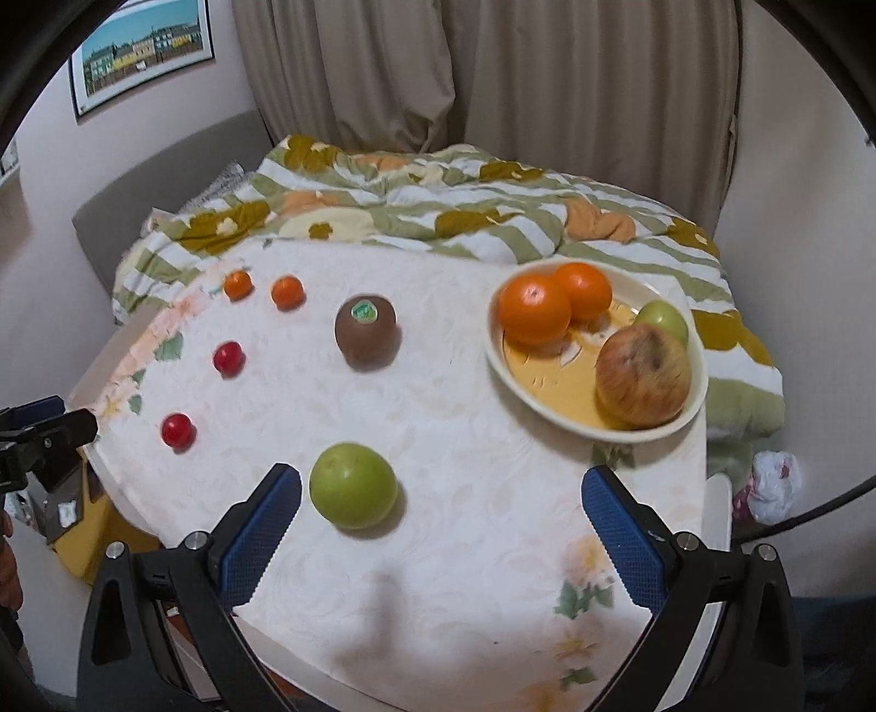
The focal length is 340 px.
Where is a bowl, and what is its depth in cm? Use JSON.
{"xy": [548, 411], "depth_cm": 20.1}
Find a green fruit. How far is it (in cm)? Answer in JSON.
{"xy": [353, 485], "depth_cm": 17.1}
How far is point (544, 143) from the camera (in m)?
1.099
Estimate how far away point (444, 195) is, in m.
0.899
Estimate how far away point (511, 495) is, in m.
0.205
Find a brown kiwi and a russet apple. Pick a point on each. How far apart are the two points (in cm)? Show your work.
Brown kiwi: at (366, 333), depth ≈ 25.8 cm
Russet apple: at (642, 375), depth ≈ 18.1 cm
Gap across the image ≈ 18.6 cm
Depth gap = 25.8 - 18.1 = 7.7 cm
Total distance = √(gap across the image² + depth gap²) = √(18.6² + 7.7²) = 20.1 cm
